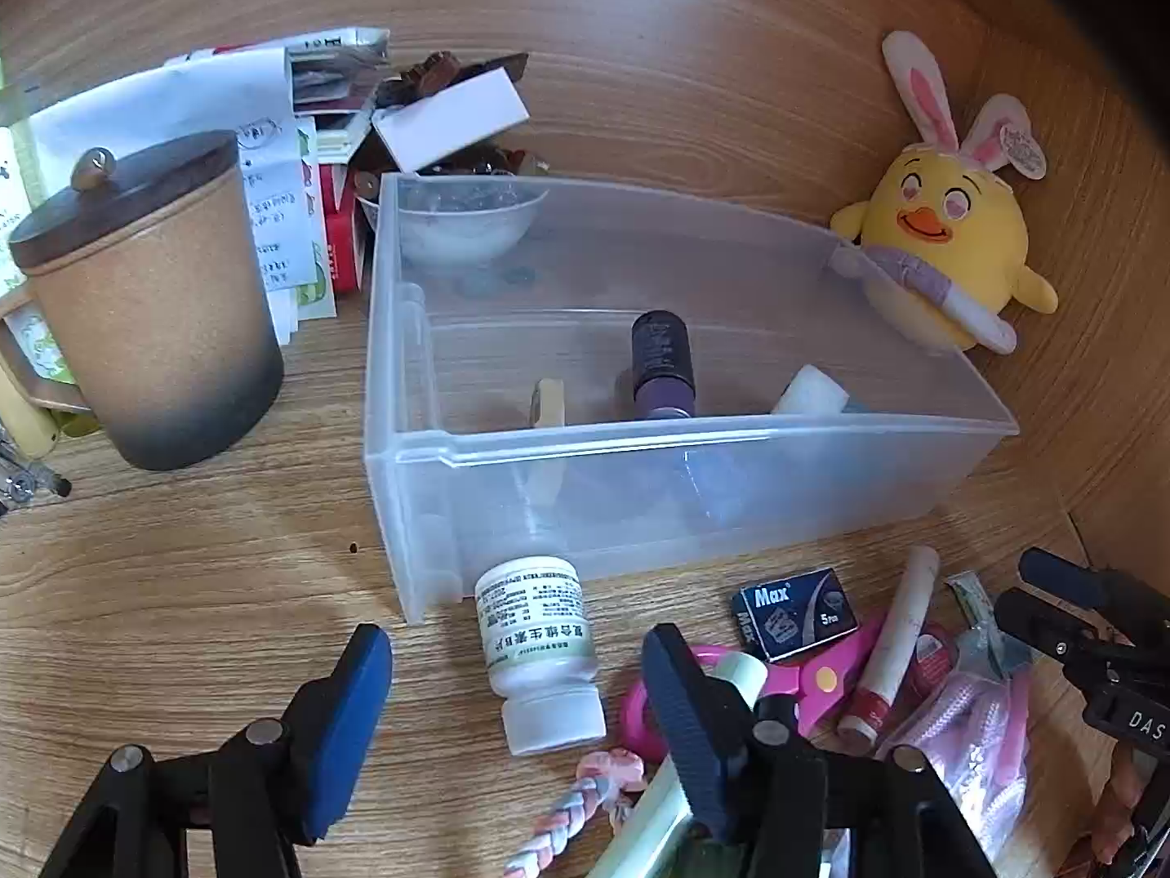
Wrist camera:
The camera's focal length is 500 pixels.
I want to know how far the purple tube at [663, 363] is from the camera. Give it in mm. 187
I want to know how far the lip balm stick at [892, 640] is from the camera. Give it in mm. 136
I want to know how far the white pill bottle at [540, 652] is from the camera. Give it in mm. 118
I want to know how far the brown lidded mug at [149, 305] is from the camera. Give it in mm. 113
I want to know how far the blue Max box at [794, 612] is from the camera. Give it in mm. 152
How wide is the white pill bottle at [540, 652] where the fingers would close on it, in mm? 28
